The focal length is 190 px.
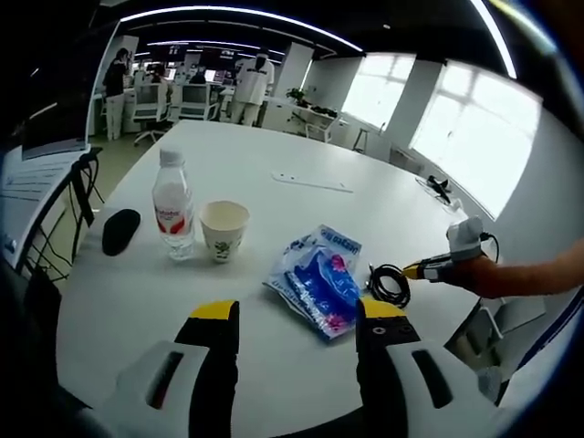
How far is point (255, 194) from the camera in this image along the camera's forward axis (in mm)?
464

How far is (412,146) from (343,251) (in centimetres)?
297.3

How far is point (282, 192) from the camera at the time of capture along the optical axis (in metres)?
0.508

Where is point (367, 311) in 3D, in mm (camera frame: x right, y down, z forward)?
(37, 51, 90)

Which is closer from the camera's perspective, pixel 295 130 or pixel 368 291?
pixel 368 291

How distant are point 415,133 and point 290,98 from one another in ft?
7.744

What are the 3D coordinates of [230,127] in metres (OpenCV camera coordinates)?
(-0.351, -0.466, 0.874)

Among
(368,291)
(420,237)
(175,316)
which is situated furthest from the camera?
(420,237)

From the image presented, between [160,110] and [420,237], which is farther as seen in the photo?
[160,110]

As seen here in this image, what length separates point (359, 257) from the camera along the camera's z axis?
399mm

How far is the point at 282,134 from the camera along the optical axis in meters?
1.006

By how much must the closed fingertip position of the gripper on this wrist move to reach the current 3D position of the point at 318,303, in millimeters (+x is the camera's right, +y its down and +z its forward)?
(32, 76, 139)

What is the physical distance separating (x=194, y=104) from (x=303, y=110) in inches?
77.27

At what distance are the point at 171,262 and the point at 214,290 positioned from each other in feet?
0.286

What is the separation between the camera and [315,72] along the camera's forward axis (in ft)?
17.113

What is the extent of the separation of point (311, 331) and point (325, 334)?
2.2cm

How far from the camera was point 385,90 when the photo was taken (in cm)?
290.9

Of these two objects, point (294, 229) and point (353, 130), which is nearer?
point (294, 229)

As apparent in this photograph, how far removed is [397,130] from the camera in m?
2.701

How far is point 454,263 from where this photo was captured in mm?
249

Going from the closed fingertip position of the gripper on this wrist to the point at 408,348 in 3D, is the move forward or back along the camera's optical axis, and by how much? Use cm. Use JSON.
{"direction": "back", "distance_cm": 7.0}

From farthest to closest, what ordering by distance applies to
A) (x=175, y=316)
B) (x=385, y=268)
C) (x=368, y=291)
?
(x=385, y=268)
(x=368, y=291)
(x=175, y=316)

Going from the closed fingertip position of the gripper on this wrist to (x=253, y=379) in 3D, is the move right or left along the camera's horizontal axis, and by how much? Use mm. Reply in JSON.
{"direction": "left", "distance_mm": 51}

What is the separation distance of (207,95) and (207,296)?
8.709ft

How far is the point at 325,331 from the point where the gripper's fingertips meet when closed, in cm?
15.7

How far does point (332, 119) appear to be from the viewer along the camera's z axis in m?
3.158

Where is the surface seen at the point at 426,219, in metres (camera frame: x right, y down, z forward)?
(0.585, 0.009, 0.738)
